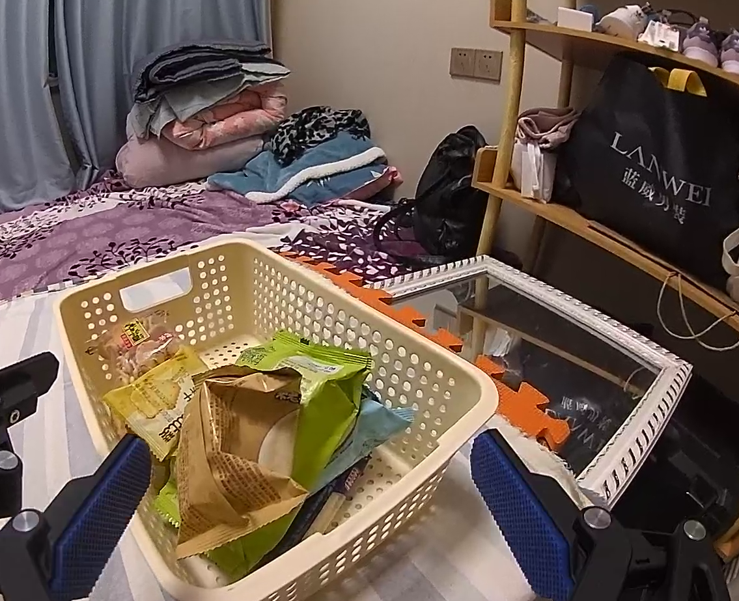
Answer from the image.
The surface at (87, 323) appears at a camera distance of 28 cm.
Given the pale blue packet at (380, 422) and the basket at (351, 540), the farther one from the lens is the pale blue packet.
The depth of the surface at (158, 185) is 127 cm.
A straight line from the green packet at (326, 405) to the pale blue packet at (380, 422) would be 5 cm long.
